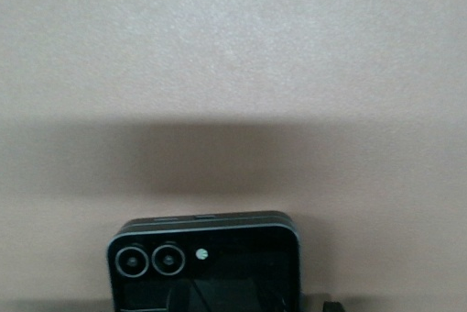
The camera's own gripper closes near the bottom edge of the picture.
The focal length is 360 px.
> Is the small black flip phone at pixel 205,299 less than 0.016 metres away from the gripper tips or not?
no
